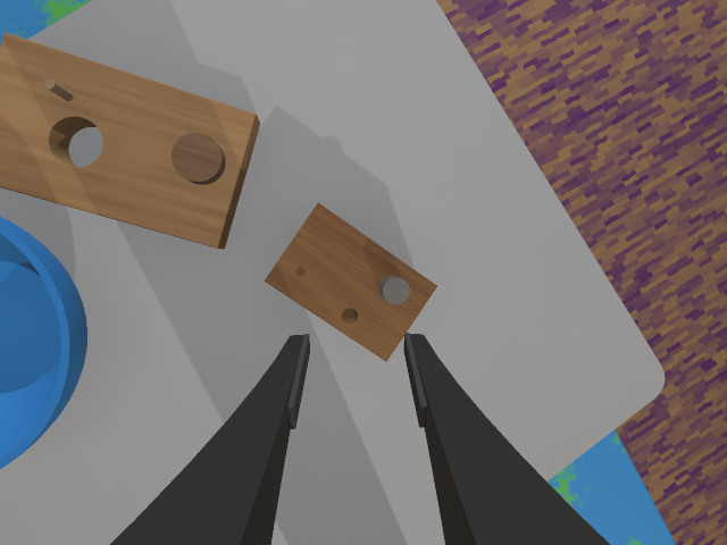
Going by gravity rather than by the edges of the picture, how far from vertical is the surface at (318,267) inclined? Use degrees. Around 90 deg
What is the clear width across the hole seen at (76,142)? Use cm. Around 2.8 cm
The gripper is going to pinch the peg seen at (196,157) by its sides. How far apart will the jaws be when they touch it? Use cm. Around 2.6 cm
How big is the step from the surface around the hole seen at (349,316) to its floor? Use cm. Around 1.6 cm
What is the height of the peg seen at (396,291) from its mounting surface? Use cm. Around 1.4 cm
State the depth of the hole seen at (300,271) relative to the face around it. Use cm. Around 0.3 cm
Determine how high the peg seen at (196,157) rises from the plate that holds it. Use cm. Around 0.9 cm
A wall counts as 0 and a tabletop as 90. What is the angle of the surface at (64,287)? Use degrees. Around 7 deg
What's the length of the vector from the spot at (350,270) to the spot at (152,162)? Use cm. Around 12.7 cm
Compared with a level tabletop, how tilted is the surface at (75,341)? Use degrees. Around 85 deg
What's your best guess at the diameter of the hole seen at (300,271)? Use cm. Around 0.5 cm
